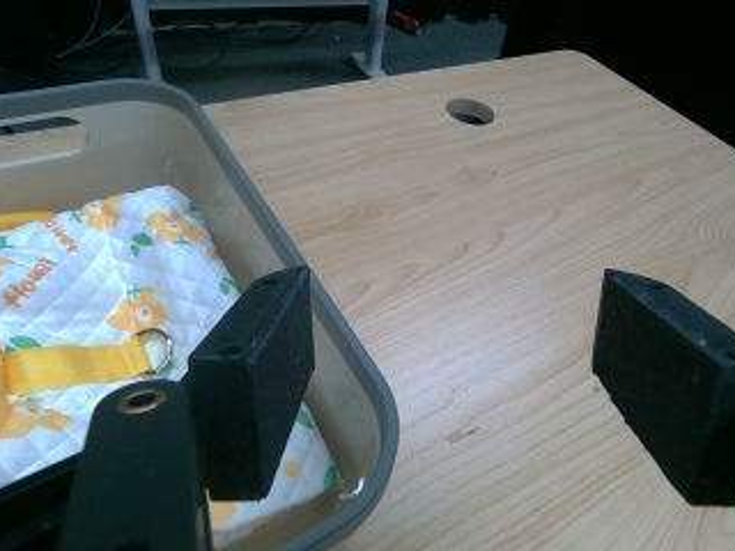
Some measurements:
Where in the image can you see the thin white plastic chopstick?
This image doesn't seem to have a thin white plastic chopstick in it.
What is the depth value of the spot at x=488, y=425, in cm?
26.5 cm from the camera.
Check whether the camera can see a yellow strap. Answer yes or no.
yes
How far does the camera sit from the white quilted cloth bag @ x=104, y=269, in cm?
About 26.8 cm from the camera.
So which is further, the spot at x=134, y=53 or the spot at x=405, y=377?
the spot at x=134, y=53
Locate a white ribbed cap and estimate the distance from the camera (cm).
I don't see a white ribbed cap.
